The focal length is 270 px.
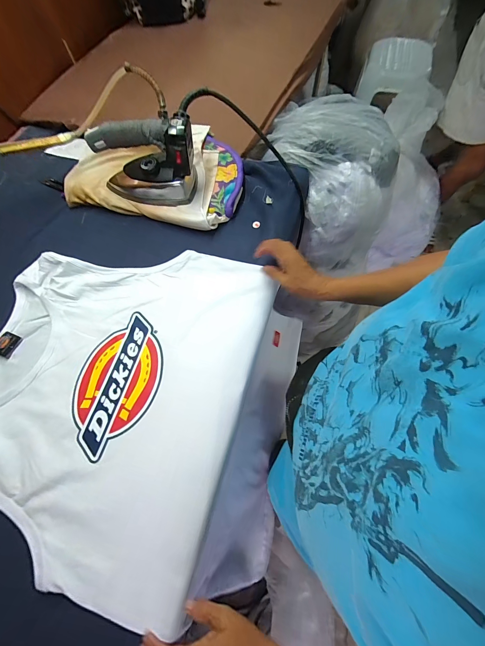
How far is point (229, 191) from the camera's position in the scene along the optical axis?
0.581m

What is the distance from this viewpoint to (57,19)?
819 mm

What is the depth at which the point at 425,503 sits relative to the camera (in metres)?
0.148

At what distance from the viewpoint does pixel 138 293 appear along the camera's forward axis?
52.2 cm

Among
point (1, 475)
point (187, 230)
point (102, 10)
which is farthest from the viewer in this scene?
point (102, 10)

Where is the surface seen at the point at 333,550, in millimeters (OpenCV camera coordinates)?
(71, 176, 212)

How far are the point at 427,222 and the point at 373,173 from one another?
0.680 metres

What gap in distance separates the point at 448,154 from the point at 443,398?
1.929 metres

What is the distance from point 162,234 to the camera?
23.52 inches

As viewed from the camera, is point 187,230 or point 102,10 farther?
point 102,10

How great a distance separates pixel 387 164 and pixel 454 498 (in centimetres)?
74.2

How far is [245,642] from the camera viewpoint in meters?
0.296

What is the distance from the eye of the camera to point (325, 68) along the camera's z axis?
4.406ft

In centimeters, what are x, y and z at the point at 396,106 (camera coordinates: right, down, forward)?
(54.8, -77.1, 97.5)

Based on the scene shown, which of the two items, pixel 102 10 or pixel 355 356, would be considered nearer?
pixel 355 356

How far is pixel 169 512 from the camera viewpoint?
0.389 meters

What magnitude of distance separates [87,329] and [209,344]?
0.224 meters

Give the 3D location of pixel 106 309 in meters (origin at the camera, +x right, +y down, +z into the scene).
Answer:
(-0.253, -0.026, 0.512)

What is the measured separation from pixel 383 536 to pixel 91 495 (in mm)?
390

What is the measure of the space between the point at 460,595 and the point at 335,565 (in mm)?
106

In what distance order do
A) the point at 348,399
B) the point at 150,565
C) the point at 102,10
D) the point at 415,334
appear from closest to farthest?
the point at 415,334 < the point at 348,399 < the point at 150,565 < the point at 102,10

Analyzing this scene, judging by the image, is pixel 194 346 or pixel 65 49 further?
pixel 65 49

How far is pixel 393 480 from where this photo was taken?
0.172m
